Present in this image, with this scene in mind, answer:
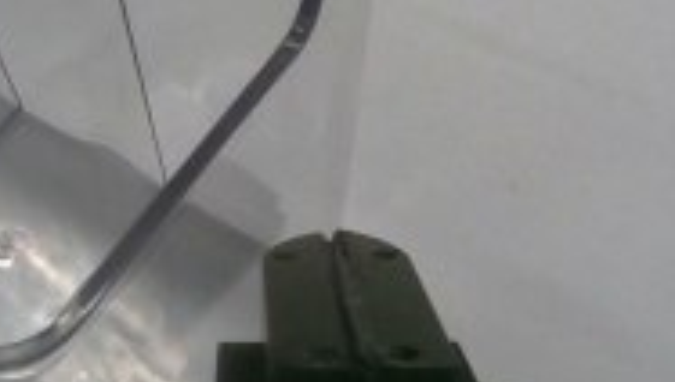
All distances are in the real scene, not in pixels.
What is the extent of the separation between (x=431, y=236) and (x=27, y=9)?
11.5 cm

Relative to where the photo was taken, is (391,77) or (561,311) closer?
(561,311)

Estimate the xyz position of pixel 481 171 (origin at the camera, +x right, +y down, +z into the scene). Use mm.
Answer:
(31, -4, 175)

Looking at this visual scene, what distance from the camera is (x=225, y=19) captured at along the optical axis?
195 millimetres

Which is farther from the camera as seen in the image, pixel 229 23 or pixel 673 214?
pixel 229 23

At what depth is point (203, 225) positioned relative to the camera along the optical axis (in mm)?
163

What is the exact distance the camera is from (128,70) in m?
0.185

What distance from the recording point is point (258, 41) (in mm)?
192

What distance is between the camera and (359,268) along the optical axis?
10.1 centimetres

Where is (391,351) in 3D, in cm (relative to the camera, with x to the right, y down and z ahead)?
(0.5, 1.7, 8.1)

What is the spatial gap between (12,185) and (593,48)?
138mm

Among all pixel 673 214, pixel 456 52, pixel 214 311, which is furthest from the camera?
pixel 456 52

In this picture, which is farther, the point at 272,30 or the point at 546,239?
the point at 272,30

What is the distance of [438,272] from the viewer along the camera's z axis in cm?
16.1

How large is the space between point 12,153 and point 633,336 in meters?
0.136

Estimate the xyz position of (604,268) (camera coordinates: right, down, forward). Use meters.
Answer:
(0.054, 0.016, 0.164)

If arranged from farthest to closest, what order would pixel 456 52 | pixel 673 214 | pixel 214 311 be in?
pixel 456 52 → pixel 673 214 → pixel 214 311

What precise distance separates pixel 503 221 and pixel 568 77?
0.044 meters

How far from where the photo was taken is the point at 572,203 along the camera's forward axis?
17.2 cm

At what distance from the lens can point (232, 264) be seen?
160mm

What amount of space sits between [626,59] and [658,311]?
6.5 centimetres

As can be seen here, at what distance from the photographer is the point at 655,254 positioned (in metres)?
0.167

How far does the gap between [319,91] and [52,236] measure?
0.225 feet
